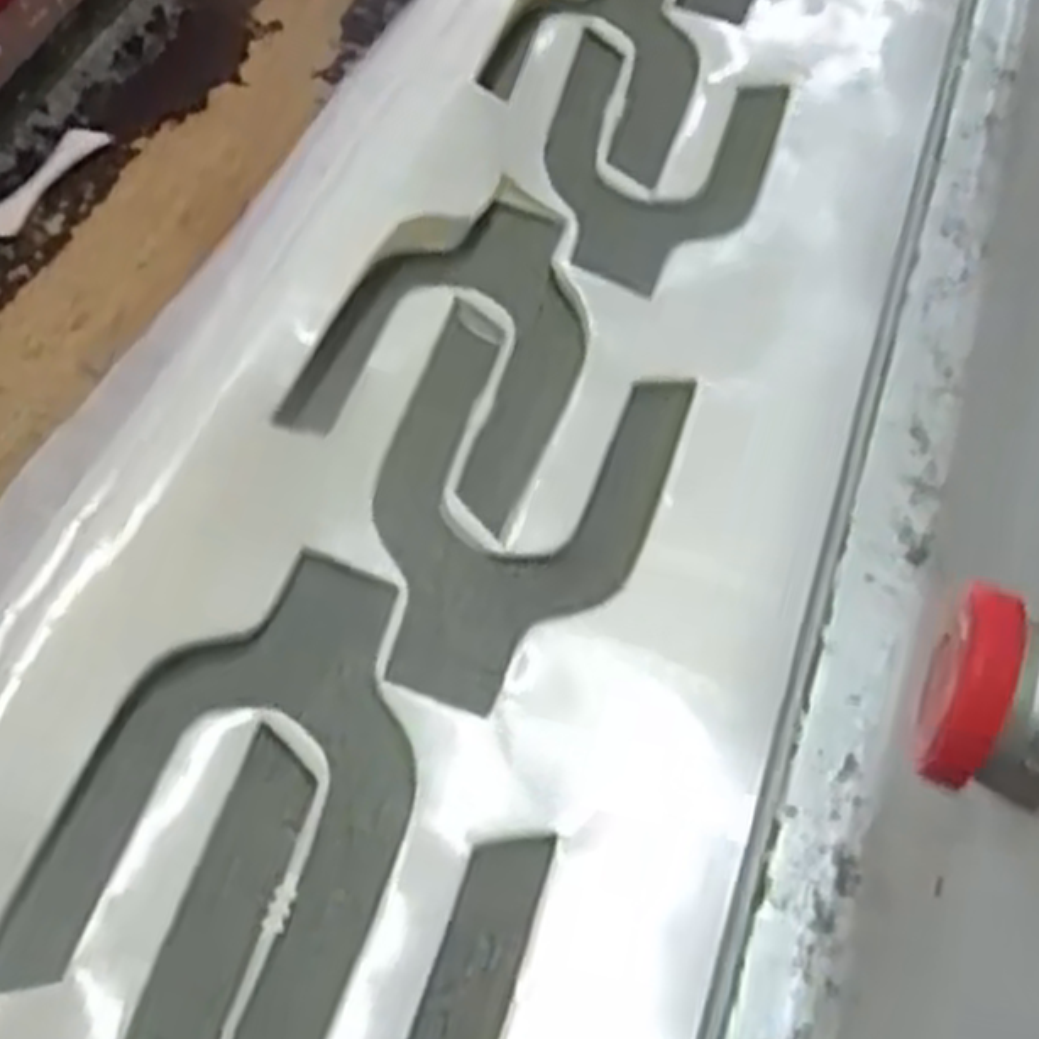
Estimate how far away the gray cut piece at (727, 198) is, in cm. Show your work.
Endpoints: (589, 29), (650, 293)
Actual span ≈ 13.1 cm
Span in the image = √((650 - 589)² + (293 - 29)²) = 271 px
Focal length ≈ 1350 px
Distance = focal length × actual span / span in the image = 1350 × 13.1 / 271 = 65.3 cm
